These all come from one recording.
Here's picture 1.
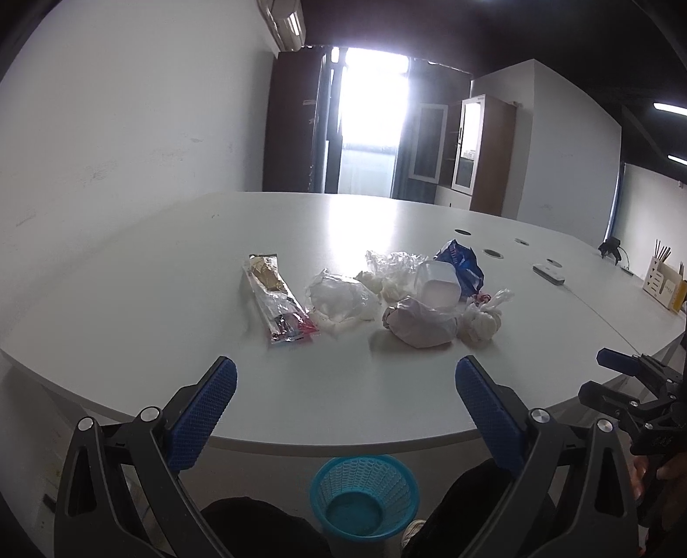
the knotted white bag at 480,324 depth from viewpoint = 0.31m
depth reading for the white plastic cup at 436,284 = 0.35m
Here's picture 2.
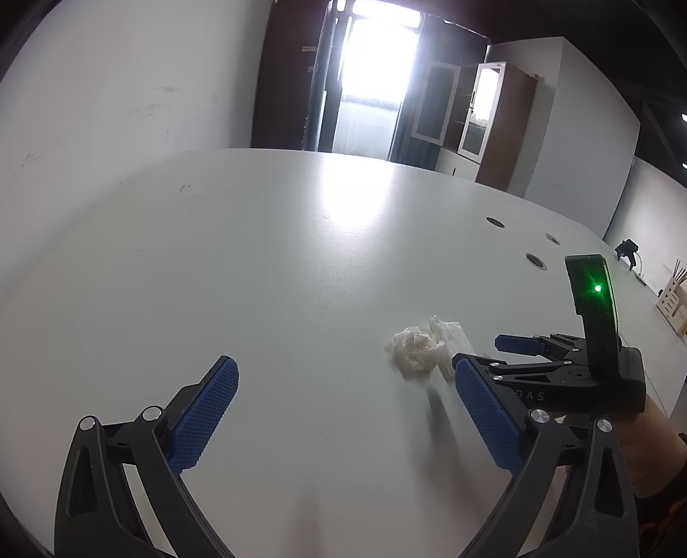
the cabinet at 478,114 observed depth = 2.05m
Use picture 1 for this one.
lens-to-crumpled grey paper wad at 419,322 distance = 0.29m
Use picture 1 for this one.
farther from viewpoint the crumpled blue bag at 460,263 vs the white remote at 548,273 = the white remote
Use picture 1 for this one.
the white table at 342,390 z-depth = 0.24m
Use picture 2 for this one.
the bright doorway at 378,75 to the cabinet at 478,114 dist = 1.37m
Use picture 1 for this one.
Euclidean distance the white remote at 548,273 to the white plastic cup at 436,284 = 0.46m
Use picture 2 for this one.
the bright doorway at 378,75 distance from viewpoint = 2.59m
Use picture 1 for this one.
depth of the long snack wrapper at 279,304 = 0.34m
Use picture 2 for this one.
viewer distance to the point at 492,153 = 1.99m
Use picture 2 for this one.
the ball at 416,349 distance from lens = 0.24m
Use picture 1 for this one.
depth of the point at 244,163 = 1.77m
